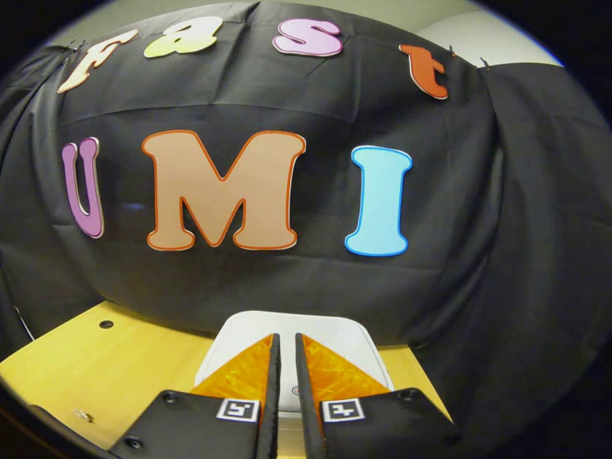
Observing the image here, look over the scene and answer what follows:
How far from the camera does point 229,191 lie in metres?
0.463

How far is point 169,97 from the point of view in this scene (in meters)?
0.393

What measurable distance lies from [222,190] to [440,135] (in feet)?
1.975

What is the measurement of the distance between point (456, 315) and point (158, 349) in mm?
918

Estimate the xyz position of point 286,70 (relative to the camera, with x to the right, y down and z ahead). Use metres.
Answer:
(-0.039, -0.451, 0.440)

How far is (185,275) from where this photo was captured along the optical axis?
500mm

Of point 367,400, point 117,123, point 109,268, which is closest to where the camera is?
point 367,400

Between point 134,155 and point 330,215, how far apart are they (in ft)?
1.639

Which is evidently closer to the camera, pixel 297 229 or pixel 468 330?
pixel 297 229

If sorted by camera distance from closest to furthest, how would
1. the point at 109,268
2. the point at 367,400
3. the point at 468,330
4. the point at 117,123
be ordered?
1. the point at 367,400
2. the point at 117,123
3. the point at 109,268
4. the point at 468,330

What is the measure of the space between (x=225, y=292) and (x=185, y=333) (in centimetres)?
25.1

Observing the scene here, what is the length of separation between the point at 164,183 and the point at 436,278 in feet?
2.407

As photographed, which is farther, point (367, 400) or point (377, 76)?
point (377, 76)

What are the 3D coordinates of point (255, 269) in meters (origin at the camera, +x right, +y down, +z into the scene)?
(-0.117, 0.105, 0.516)

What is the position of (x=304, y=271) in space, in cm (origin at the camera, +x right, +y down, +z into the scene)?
(-0.4, 11.1, 52.8)

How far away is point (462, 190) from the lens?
0.530 meters

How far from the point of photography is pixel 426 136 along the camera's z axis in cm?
51.6

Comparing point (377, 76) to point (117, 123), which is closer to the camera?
point (117, 123)

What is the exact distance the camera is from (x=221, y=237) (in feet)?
1.593

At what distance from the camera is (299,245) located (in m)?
0.518

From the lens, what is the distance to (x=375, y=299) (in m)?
0.544

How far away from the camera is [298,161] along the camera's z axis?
48.2 centimetres

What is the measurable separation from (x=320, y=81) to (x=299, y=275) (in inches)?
21.43
